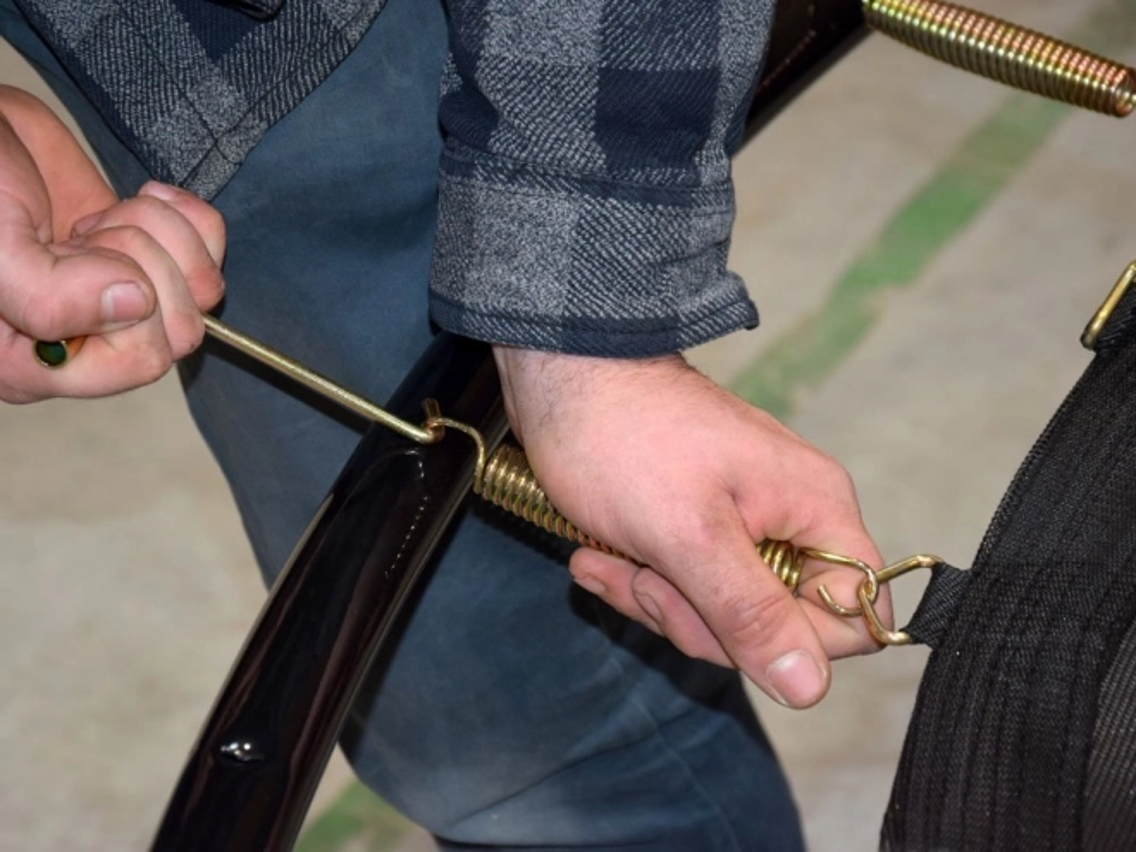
Query: How far back from the lens is the rolled-up cuff seen at (582,262)? Roughly is fine.
Result: approximately 73cm
